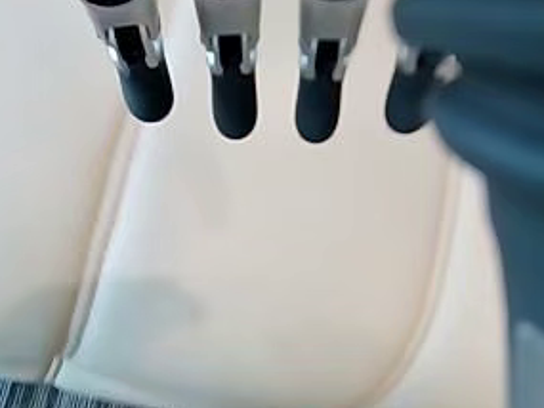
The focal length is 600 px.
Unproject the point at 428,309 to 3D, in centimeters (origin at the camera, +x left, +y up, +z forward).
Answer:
(-9.1, -6.2, 33.9)

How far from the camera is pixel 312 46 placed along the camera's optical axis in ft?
0.52

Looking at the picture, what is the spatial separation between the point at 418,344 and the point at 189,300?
5.30 inches

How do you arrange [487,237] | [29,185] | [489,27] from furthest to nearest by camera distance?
[487,237]
[29,185]
[489,27]

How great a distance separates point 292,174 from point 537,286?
269 mm

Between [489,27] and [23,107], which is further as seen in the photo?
[23,107]

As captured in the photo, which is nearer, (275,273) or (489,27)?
(489,27)

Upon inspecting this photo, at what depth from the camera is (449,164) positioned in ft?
1.20

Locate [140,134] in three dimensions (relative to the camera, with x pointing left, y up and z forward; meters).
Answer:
(0.066, 0.035, 0.312)

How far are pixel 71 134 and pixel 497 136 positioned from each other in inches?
10.68

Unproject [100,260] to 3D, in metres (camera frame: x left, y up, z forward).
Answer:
(0.083, -0.028, 0.300)

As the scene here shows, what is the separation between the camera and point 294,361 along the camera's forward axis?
1.075ft

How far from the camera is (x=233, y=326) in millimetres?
316

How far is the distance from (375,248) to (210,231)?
0.09 metres

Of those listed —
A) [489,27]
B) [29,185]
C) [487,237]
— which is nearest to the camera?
[489,27]

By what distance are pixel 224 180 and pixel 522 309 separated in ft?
0.85

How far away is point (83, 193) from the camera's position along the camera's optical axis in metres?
0.30

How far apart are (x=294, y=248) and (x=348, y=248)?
3.1cm

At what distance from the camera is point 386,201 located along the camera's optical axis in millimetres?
342

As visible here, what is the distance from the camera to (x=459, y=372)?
0.35 meters

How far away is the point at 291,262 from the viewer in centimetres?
31.9

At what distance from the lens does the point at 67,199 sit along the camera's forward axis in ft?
0.97
